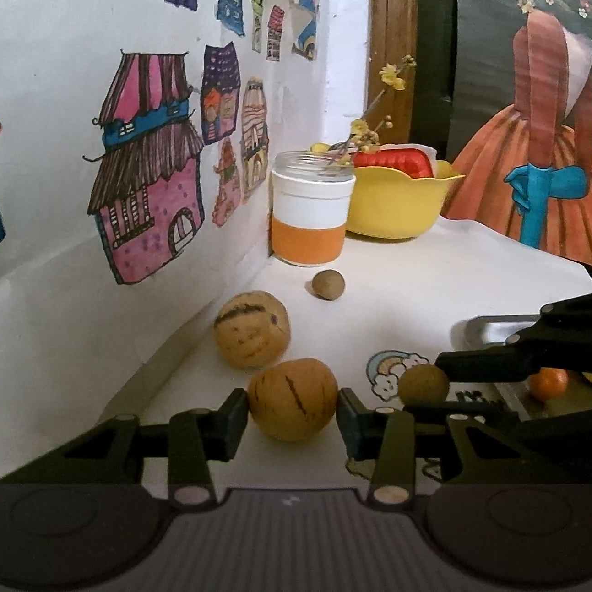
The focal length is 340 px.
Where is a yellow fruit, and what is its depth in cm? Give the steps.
Position in the image: (292, 398)
Edge pixels: (253, 418), (336, 383)
Apparent size = sqrt((336 - 253)^2 + (418 - 383)^2) = 90 px
Actual size ≈ 4.1 cm
Distance = focal length * actual size / apparent size = 340 * 4.1 / 90 = 15.5 cm
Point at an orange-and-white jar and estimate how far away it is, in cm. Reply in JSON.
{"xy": [312, 190], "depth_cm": 29.7}
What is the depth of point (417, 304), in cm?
30.2
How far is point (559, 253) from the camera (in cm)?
69.2
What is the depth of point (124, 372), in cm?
14.7
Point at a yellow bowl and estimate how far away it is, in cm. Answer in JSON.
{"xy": [391, 204], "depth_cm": 35.9}
